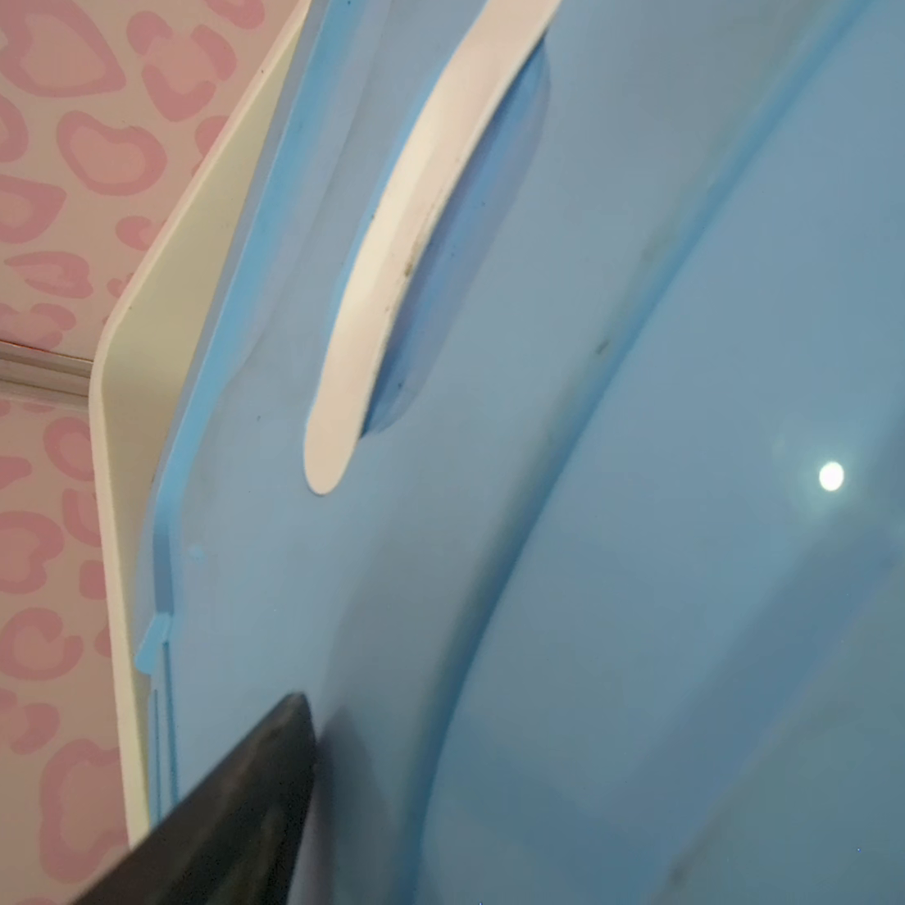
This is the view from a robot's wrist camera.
The sideways and vertical offset from the gripper's axis to the lid at column 784, row 262 is 26 mm right and 75 mm up.
